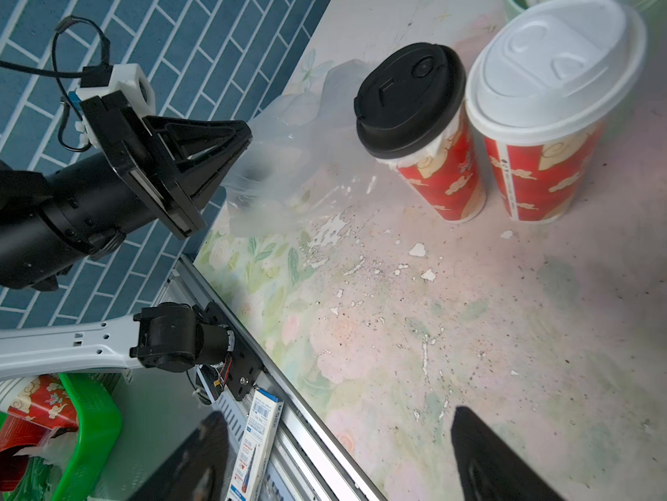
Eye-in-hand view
Input: Let me know the depth of the point at 443,326. A rough figure will do.
Output: Around 325 millimetres
Input: Quick check: how far is the point at 43,389 from the point at 603,196? A rough figure will do.
Output: Around 952 millimetres
Input: Does the gap between the lens and the point at 216,94 exceed 400 millimetres? (Y/N)
Output: Y
Input: please estimate depth for the point at 116,377
A rough figure will do.
Output: Around 681 millimetres
Input: Which of these is closer to the viewer: the point at 440,343 or the point at 546,175?
Output: The point at 546,175
Input: I'm trying to tell which is farther from the camera, the point at 43,389 or the point at 603,196.
Output: The point at 43,389
Input: How far is the point at 216,94 to the point at 116,377? A rough figure will do.
Output: Around 671 millimetres
